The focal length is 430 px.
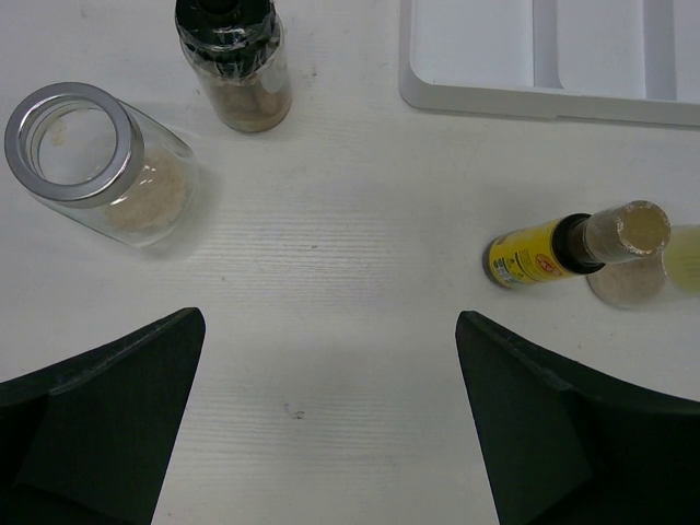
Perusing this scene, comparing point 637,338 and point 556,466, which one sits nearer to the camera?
point 556,466

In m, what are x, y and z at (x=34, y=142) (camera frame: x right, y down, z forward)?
(-0.168, -0.069, 0.229)

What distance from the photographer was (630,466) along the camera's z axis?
0.189ft

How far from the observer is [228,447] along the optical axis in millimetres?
317

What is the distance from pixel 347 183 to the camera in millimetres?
344

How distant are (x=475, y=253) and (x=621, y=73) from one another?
0.209 m

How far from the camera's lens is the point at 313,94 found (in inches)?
13.76

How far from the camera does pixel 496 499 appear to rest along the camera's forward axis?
11.2 centimetres

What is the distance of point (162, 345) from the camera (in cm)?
11.9

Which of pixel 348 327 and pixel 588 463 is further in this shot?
pixel 348 327

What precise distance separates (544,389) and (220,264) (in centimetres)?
28.4

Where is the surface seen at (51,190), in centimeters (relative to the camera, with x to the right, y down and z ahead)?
(-15.5, -4.2, 22.3)

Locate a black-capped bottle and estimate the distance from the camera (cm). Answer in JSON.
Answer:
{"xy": [235, 60], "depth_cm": 24.3}

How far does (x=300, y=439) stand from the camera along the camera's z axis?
1.057ft

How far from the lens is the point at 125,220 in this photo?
0.827ft

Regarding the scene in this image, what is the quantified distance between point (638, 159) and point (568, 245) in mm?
200

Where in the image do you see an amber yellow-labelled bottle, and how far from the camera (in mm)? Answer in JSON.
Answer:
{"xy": [574, 246], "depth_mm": 234}

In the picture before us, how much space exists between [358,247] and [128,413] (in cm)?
25.2

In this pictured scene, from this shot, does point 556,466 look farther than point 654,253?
No
